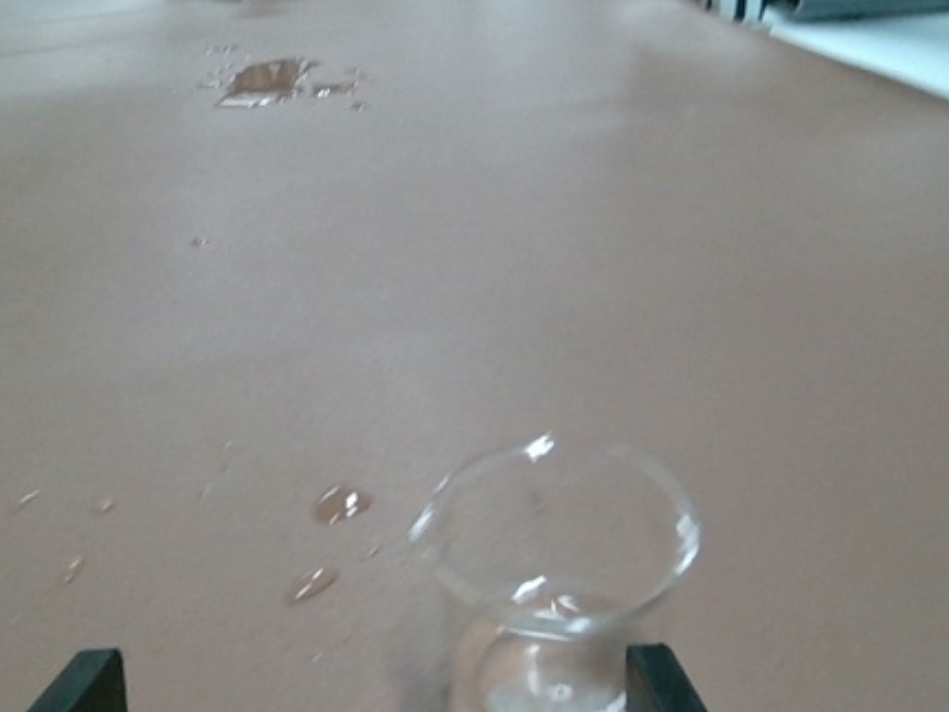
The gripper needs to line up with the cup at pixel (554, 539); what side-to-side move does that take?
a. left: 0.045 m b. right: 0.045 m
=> b. right: 0.045 m
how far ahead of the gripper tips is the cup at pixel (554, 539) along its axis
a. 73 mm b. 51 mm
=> a. 73 mm
